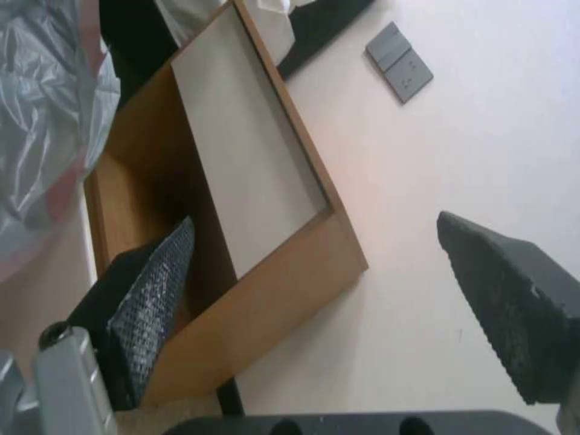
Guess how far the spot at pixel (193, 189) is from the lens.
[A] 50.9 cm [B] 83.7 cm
[B]
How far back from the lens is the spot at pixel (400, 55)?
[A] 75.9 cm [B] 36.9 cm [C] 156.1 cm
[A]
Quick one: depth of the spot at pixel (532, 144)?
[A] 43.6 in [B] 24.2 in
[B]
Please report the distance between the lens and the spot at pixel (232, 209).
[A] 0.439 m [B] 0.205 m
[A]
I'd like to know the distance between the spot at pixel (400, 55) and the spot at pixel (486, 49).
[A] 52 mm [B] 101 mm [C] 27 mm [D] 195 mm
[D]
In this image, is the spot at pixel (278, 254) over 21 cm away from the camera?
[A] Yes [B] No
[A]
